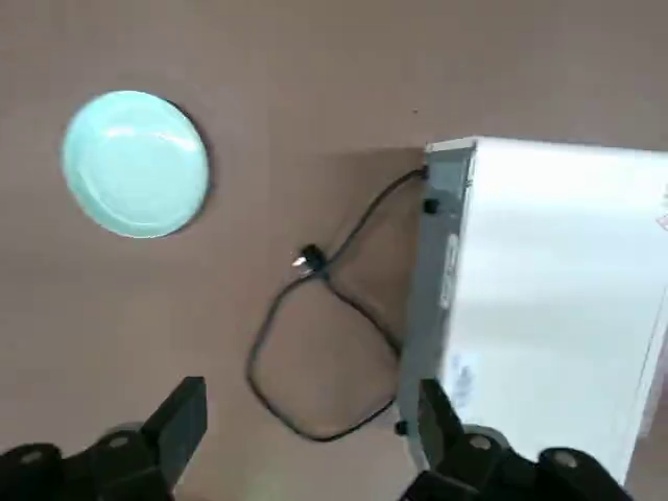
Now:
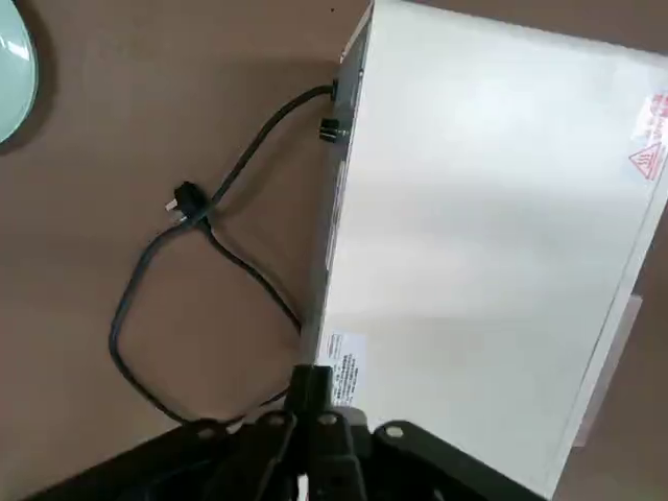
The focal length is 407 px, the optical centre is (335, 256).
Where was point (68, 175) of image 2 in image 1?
[221, 244]
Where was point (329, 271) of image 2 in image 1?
[449, 309]
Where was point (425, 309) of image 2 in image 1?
[518, 332]
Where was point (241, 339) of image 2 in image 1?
[350, 364]
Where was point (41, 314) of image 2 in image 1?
[196, 350]
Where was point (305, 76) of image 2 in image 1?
[397, 160]
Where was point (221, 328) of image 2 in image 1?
[334, 356]
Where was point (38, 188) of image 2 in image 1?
[199, 255]
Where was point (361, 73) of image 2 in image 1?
[470, 182]
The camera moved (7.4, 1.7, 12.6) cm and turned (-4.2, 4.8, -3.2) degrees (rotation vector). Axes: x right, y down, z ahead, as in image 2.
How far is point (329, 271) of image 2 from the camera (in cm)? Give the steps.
Same point in image 1: (449, 309)
Lens distortion: small
With the camera's turn undone = (449, 309) rotated by (4.2, -4.8, 3.2) degrees = (410, 283)
Disparity in x = 410 - 329 = 81 px
Pixels from centre = 410 - 335 = 75 px
Depth = (focal length · move right - pixels from centre · move ahead) / disparity = (407 · 7.4 - 75 · 12.6) / 81 = (3011.8 - 945) / 81 = 2066.8 / 81 = 25.5 cm
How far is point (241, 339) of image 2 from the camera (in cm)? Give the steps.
Same point in image 1: (350, 364)
Lens distortion: small
With the camera's turn undone = (350, 364) rotated by (4.2, -4.8, 3.2) degrees = (311, 332)
Disparity in x = 311 - 241 = 70 px
Pixels from centre = 311 - 335 = -24 px
Depth = (focal length · move right - pixels from centre · move ahead) / disparity = (407 · 7.4 - (-24) · 12.6) / 70 = (3011.8 - (-302.4)) / 70 = 3314.2 / 70 = 47.3 cm
